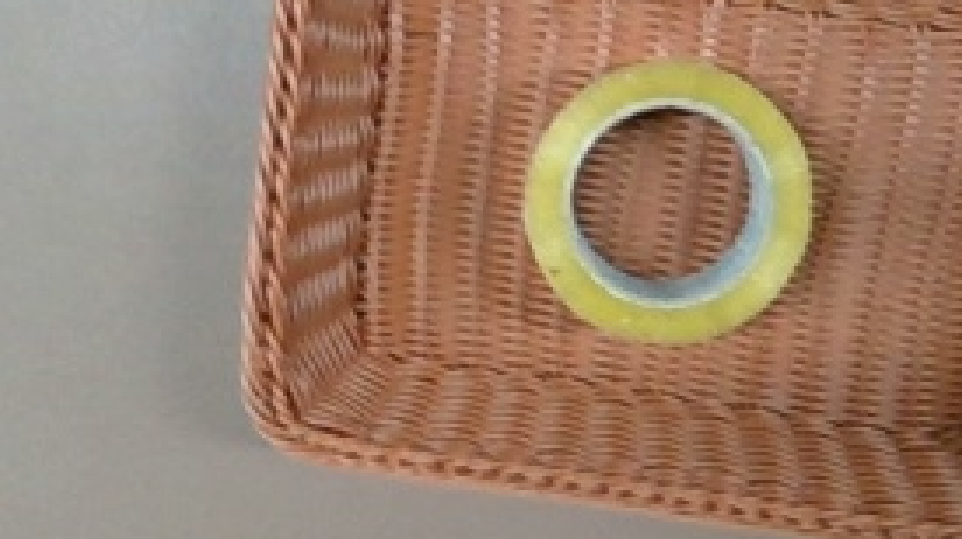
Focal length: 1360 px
1. The tape: how wide? Tell me briefly.
The width of the tape is 0.111 m.
2. I want to know how far the tape is from the camera. Tell me briefly.
In this image, the depth of the tape is roughly 0.539 m.
